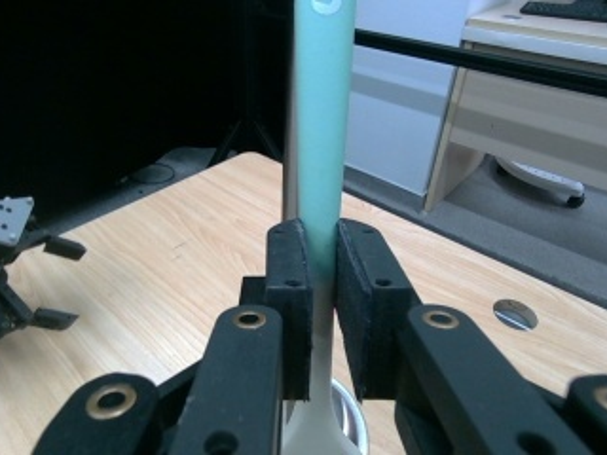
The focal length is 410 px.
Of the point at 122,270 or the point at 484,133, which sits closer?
the point at 122,270

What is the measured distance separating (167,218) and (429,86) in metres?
1.205

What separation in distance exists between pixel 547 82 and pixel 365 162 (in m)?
0.872

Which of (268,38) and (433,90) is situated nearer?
(433,90)

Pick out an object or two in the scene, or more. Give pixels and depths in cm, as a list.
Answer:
- teal handle (323,124): 8.7 cm

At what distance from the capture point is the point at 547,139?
1.370 metres

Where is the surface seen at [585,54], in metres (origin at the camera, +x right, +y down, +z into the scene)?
(0.778, -0.481, 1.171)

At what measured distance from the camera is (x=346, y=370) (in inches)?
17.04

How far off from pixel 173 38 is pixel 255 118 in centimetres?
51.9

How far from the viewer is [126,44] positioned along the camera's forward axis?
1.602 metres

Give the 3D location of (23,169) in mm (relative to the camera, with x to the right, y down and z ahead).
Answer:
(-1039, -215, 1472)

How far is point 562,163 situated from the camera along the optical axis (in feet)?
4.502

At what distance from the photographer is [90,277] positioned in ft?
1.720

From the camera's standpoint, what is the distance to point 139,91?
1.734 metres

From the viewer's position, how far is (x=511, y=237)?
5.346 ft

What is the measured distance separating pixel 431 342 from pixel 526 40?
1.462 meters

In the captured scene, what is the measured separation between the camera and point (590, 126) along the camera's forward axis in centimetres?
127.8

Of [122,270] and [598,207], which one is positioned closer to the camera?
[122,270]
